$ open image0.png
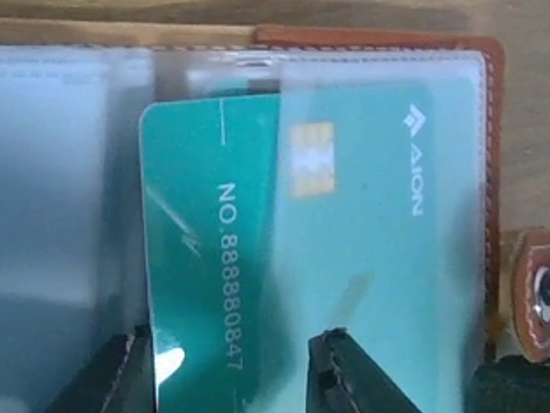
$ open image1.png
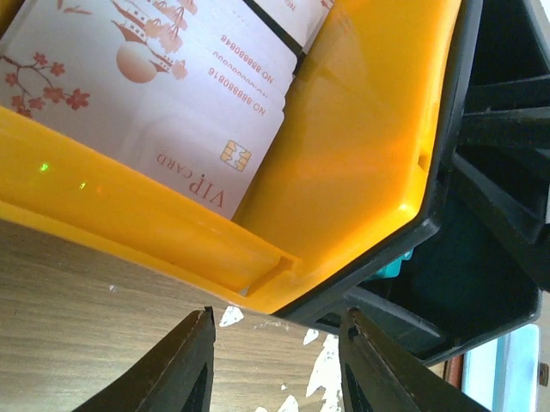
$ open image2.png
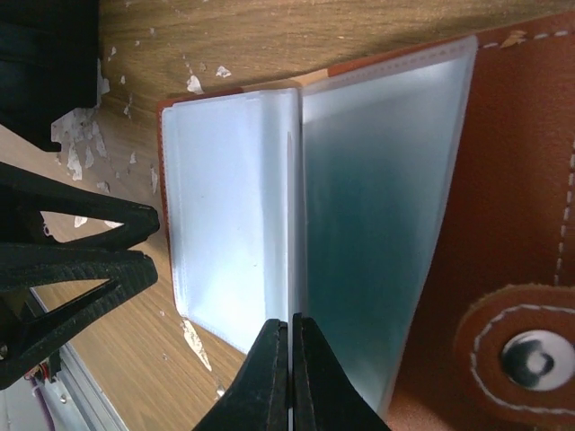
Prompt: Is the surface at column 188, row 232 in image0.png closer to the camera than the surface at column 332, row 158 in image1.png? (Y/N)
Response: Y.

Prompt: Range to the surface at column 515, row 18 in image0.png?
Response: 0.150m.

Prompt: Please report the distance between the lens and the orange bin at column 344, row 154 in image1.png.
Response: 0.115m.

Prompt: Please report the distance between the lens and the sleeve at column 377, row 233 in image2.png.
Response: 0.099m.

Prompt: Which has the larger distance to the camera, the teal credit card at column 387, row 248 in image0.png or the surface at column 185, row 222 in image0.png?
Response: The teal credit card at column 387, row 248 in image0.png.

